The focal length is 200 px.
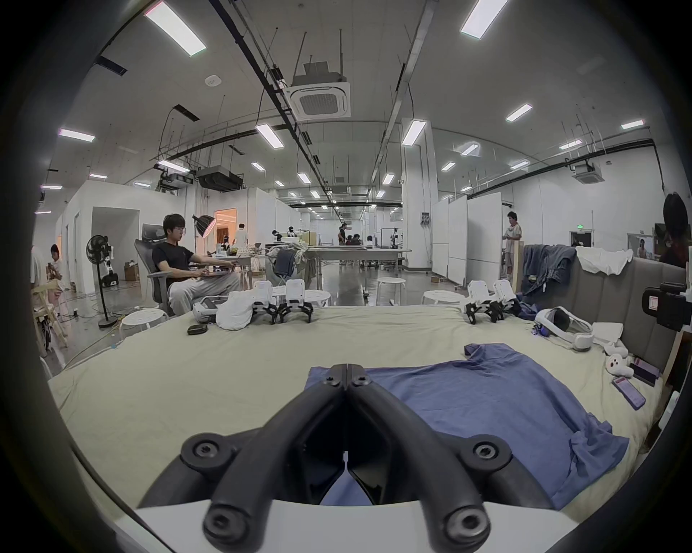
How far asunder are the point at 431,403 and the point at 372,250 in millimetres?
2042

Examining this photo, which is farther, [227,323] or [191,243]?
[191,243]

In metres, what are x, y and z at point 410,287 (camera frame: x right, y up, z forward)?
(1.255, -0.216, 3.872)

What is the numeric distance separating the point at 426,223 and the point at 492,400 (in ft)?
20.104

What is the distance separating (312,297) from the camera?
1.401 m

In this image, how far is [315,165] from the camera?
716.7 centimetres

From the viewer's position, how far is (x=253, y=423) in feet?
0.980

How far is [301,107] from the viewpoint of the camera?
267.7cm

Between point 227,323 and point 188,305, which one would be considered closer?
point 227,323

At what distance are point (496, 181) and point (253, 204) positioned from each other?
31.385 feet

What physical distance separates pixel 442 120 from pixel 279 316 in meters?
7.378

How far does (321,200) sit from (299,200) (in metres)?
0.874

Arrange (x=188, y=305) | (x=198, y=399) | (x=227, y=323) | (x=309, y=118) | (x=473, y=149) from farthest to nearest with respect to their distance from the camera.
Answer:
(x=473, y=149)
(x=309, y=118)
(x=188, y=305)
(x=227, y=323)
(x=198, y=399)

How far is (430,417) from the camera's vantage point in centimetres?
31.4

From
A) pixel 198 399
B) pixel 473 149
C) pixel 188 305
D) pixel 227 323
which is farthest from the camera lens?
pixel 473 149

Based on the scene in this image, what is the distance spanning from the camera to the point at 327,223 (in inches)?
295.19

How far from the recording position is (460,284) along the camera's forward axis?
3689mm

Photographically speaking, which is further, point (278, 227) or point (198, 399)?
point (278, 227)

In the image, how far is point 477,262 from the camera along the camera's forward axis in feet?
11.129

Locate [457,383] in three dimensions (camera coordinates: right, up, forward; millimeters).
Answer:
(268, -260, 404)

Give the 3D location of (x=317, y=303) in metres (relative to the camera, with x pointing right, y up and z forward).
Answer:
(-0.192, -0.176, 1.339)

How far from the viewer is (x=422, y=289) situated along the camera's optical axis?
12.131ft

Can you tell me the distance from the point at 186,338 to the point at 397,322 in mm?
877
